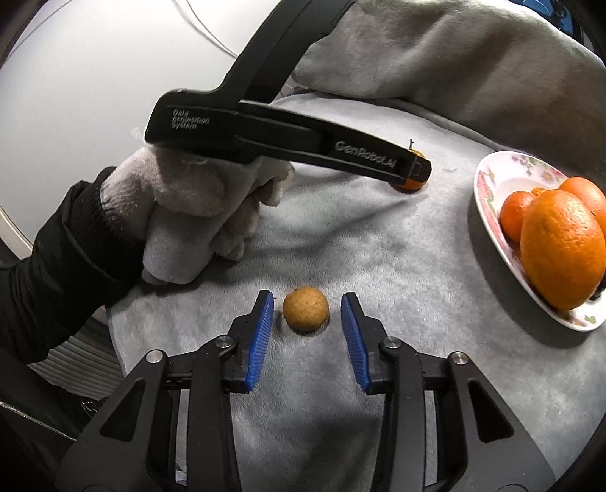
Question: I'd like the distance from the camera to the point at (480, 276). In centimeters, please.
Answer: 12.1

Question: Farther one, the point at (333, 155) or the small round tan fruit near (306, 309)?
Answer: small round tan fruit near (306, 309)

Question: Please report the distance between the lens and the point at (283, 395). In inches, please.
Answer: 4.0

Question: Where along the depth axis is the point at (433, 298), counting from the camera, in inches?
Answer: 4.8

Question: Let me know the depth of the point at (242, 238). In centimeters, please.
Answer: 14.7

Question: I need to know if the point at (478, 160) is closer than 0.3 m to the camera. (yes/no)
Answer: yes

